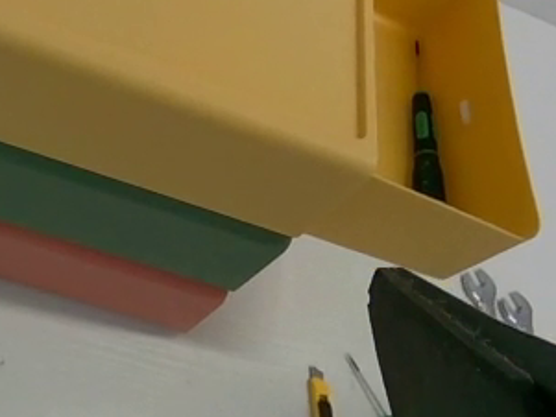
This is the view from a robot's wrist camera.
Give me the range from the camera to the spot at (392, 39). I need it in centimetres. Around 46.0 cm.
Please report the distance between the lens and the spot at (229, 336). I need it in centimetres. Around 47.2 cm.
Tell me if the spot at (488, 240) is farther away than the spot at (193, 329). No.
